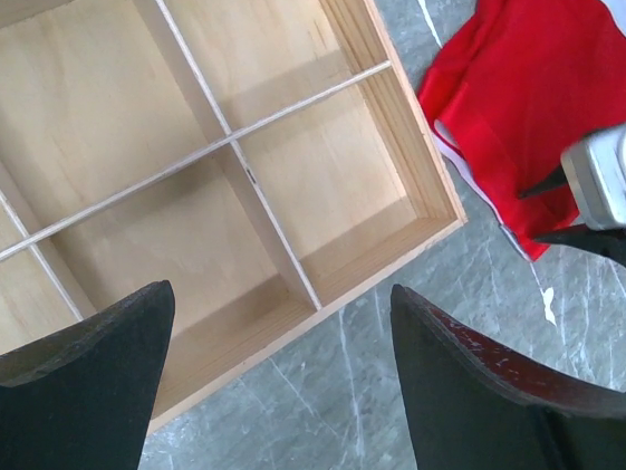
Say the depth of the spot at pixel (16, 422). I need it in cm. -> I'd estimate 6.7cm.
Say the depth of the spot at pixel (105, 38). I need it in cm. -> I'd estimate 27.0cm.
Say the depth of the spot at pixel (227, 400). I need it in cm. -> I'd estimate 30.8cm.
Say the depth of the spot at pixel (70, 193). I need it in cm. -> I'd estimate 26.7cm.
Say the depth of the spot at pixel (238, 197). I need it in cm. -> I'd estimate 30.1cm.
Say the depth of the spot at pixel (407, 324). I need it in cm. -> I'd estimate 12.7cm.
